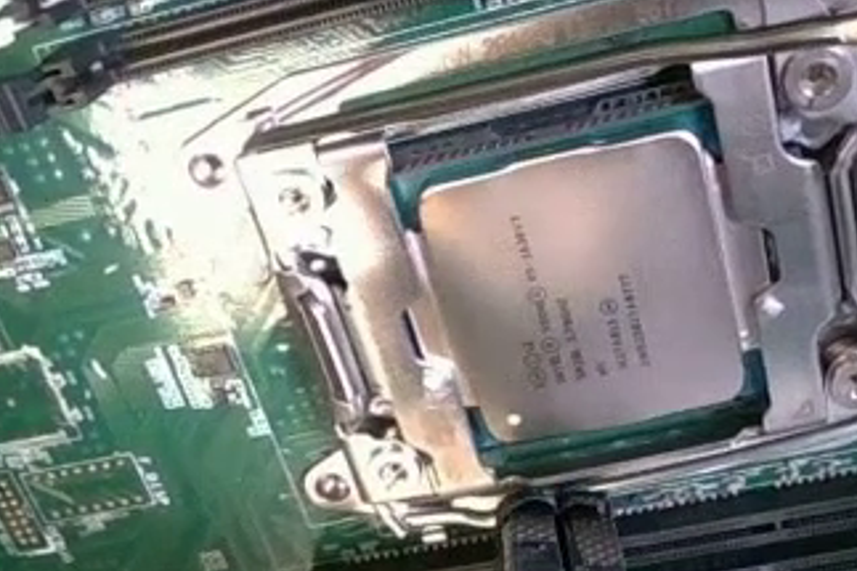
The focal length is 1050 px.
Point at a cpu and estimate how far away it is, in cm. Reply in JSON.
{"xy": [579, 282], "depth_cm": 14.1}
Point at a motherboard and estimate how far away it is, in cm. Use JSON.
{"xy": [19, 224], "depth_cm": 15.1}
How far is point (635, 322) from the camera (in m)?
0.143
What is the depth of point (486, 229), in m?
0.139
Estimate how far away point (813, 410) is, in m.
0.149
